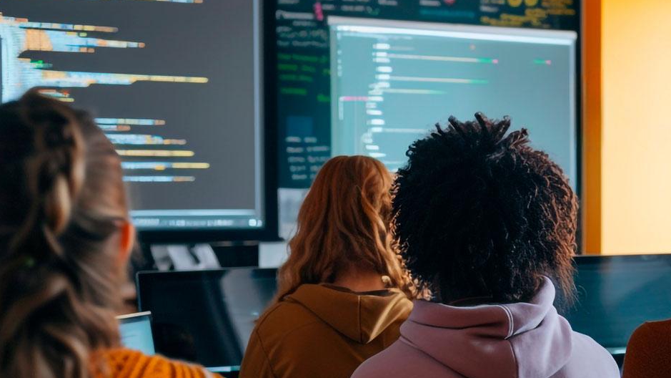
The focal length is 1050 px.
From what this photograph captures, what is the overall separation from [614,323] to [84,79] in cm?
225

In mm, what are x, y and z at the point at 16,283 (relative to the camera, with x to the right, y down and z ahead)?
(-250, 75, 841)

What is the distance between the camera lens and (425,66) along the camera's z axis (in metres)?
4.79

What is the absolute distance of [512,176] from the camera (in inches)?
55.1

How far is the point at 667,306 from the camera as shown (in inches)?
116

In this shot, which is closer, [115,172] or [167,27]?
[115,172]

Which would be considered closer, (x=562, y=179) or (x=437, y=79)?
(x=562, y=179)

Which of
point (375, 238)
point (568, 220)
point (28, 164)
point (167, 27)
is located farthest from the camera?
point (167, 27)

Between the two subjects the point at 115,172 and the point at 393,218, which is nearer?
the point at 115,172

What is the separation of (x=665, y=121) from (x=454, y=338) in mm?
4121

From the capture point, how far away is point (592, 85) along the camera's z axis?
500 centimetres

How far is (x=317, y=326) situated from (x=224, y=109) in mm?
2349

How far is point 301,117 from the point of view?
456 cm

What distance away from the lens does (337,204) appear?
2.31 metres

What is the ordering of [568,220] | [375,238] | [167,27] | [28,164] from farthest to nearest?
[167,27], [375,238], [568,220], [28,164]

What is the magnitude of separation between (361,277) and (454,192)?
92 centimetres

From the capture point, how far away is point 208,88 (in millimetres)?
4326

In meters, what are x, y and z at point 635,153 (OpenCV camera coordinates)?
(1.45, -0.17, 5.01)

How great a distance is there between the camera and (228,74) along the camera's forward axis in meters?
4.37

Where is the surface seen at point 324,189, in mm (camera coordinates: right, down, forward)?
(-23, 1, 2343)

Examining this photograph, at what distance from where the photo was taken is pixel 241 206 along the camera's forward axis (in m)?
4.40

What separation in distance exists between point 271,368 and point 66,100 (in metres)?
1.32

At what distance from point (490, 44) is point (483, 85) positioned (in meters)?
0.20
